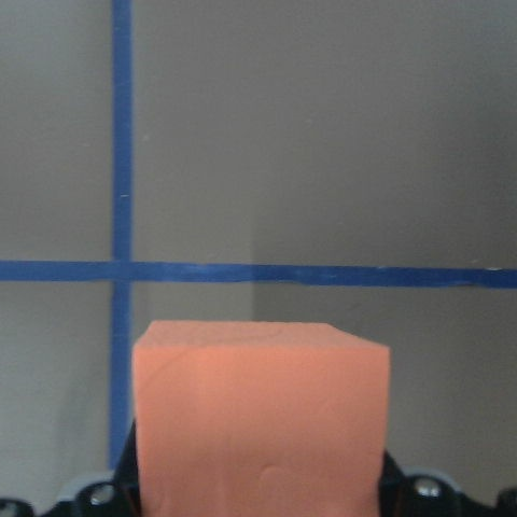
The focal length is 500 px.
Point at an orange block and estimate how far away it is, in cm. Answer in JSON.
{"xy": [261, 417], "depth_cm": 11.9}
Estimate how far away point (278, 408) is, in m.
0.119
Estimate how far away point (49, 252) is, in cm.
24.5
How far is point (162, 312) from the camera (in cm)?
24.5
